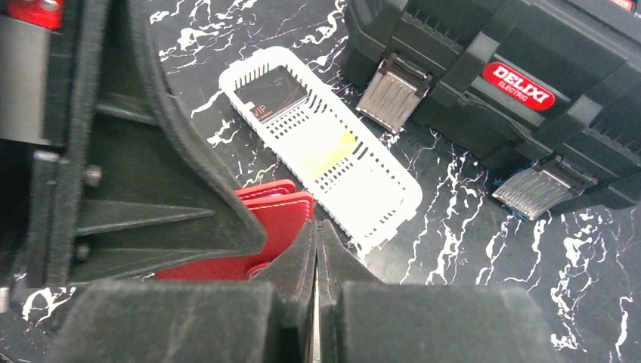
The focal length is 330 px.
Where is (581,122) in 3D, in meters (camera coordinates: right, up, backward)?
(0.262, 0.063, -0.326)

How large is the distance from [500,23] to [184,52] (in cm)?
38.0

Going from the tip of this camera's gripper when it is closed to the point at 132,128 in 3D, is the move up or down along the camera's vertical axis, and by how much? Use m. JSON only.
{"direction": "up", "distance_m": 0.036}

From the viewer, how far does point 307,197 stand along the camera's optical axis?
15.5 centimetres

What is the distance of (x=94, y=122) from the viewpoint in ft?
0.311

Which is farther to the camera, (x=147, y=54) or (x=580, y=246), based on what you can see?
(x=580, y=246)

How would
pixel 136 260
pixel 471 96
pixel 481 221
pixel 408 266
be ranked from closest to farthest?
1. pixel 136 260
2. pixel 471 96
3. pixel 408 266
4. pixel 481 221

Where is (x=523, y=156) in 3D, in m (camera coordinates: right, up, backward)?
(0.252, 0.036, -0.405)

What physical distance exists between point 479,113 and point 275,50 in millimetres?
263

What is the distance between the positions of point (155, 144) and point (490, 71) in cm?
35.2

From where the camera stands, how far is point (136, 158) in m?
0.107

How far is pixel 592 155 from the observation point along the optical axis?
1.156 ft

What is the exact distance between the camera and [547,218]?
0.462 m

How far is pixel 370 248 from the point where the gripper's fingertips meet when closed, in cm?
25.4

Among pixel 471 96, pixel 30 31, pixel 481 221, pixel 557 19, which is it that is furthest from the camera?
pixel 481 221

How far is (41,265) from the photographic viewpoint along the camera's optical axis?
0.321 ft

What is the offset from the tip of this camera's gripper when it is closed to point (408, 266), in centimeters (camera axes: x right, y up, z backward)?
(10.7, -7.9, -24.3)

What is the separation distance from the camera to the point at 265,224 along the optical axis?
6.19 inches

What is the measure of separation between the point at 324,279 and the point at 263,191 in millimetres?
81

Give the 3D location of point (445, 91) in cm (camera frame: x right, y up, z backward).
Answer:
(14.1, 10.6, -36.9)

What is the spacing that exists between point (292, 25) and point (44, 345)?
48.7cm

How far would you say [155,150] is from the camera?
0.108 m

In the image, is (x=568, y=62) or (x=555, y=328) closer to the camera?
(x=568, y=62)

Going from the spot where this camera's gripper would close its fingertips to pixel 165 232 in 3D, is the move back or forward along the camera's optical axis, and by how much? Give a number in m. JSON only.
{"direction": "back", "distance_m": 0.021}

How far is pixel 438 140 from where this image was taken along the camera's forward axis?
0.474 meters

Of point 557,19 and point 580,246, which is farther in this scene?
point 580,246

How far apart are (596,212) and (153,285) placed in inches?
24.49
